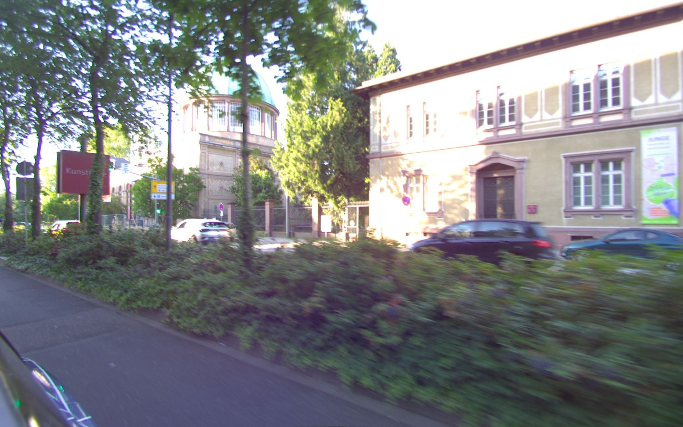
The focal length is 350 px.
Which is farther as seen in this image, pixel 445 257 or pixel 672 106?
pixel 672 106

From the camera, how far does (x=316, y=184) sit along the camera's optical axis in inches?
964

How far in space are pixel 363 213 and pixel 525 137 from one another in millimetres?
12688

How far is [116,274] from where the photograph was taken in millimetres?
7039

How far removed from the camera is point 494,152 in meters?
19.2

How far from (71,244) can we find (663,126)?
22670 millimetres

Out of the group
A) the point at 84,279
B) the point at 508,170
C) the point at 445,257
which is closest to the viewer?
the point at 445,257

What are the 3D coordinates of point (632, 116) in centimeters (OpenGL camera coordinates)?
(1329, 419, -1591)

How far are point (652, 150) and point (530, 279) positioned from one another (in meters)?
11.9

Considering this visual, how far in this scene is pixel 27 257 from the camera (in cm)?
1142

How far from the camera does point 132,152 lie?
46.6 metres

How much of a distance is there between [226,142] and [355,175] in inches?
821

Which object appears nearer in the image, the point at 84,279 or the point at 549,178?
the point at 84,279

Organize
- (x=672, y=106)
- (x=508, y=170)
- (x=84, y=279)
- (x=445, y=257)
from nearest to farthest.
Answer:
(x=445, y=257) < (x=84, y=279) < (x=672, y=106) < (x=508, y=170)

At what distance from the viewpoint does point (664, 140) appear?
15245mm

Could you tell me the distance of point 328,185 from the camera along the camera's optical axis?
2393 centimetres

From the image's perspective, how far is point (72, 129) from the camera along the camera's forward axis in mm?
17667

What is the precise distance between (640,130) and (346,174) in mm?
15909

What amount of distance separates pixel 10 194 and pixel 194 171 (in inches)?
824

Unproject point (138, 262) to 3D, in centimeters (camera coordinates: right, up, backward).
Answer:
(-400, -98, -720)

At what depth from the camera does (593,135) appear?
16.8 metres

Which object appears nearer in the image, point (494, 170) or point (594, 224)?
point (594, 224)

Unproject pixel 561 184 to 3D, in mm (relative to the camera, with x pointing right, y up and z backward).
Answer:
(11108, 1306, -17460)
